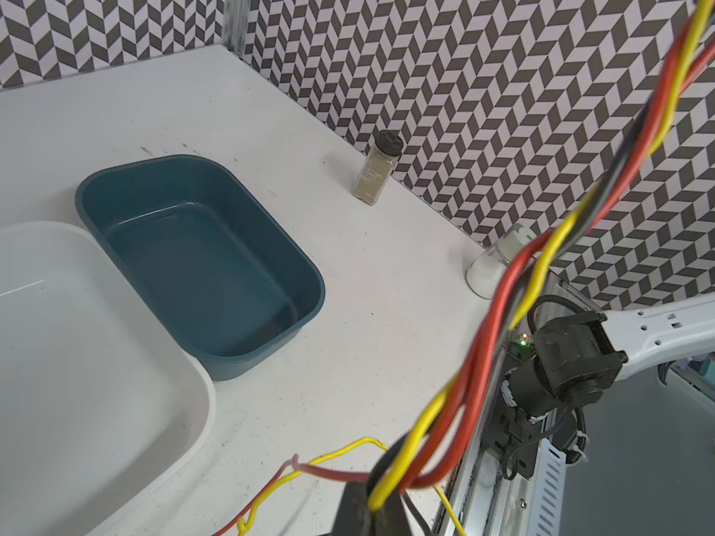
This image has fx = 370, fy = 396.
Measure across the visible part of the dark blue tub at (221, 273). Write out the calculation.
Real span ≈ 26.3 cm
Edges: (128, 164), (281, 345)
Span in the image = √((281 - 128)² + (345 - 164)²) = 237 px
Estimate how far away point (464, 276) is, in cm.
65.6
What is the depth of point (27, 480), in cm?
29.8
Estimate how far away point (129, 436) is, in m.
0.339
